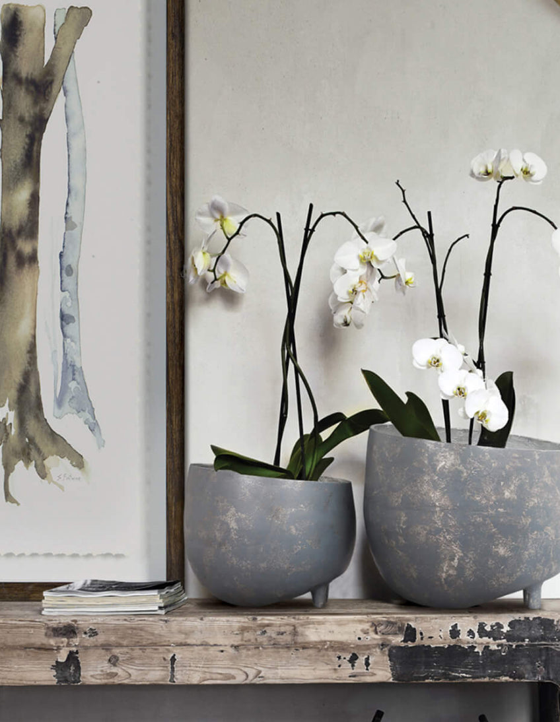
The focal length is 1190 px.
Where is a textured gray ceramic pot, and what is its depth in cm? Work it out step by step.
Pixel: (267, 535)
Opposite edges: (185, 526), (352, 544)
Apparent span = √((352 − 185)² + (544 − 526)²) = 168 px
Actual span ≈ 29.8 cm
Distance from the camera = focal length × actual span ÷ apparent span = 1190 × 29.8 ÷ 168 = 211.1 cm
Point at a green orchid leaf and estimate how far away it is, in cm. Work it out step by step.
Pixel: (247, 465)
Opposite edges: (212, 450), (293, 476)
Apparent span = √((293 − 212)² + (476 − 450)²) = 85 px
Actual span ≈ 15.5 cm
Distance from the camera = focal length × actual span ÷ apparent span = 1190 × 15.5 ÷ 85 = 217.0 cm
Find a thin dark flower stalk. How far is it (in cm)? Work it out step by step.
Pixel: (293, 350)
Opposite edges: (278, 213), (304, 477)
Apparent span = √((304 − 278)² + (477 − 213)²) = 265 px
Actual span ≈ 50.2 cm
Distance from the camera = focal length × actual span ÷ apparent span = 1190 × 50.2 ÷ 265 = 225.4 cm
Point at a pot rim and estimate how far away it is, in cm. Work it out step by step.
Pixel: (273, 478)
Opposite edges: (189, 468), (350, 484)
Apparent span = √((350 − 189)² + (484 − 468)²) = 162 px
Actual span ≈ 29.5 cm
Distance from the camera = focal length × actual span ÷ apparent span = 1190 × 29.5 ÷ 162 = 216.7 cm
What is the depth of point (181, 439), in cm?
234.7
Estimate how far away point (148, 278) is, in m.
2.38
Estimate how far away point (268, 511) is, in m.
2.08
